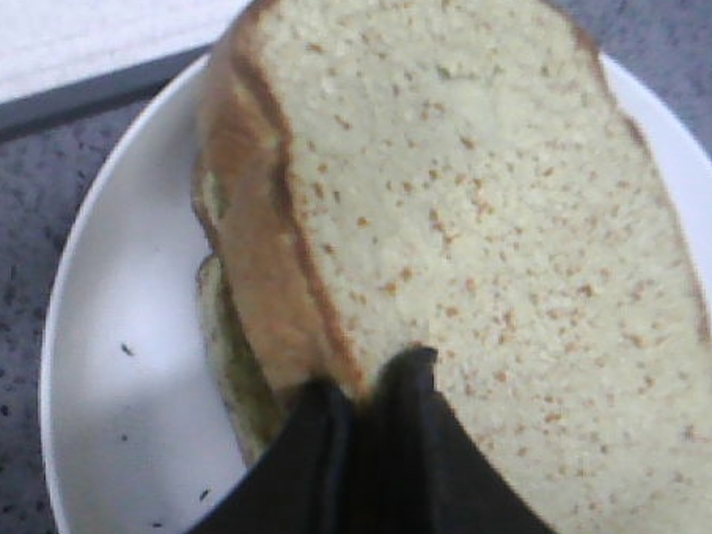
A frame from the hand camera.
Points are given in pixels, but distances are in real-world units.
<question>how far the spot at 704,138 from the spot at 219,68</question>
<answer>Around 165 mm</answer>
<question>The spot at 704,138 closer than the spot at 214,77?</question>
<answer>No</answer>
<question>Tell me the distance from the camera to the spot at 415,142.</question>
<answer>Around 139 mm</answer>
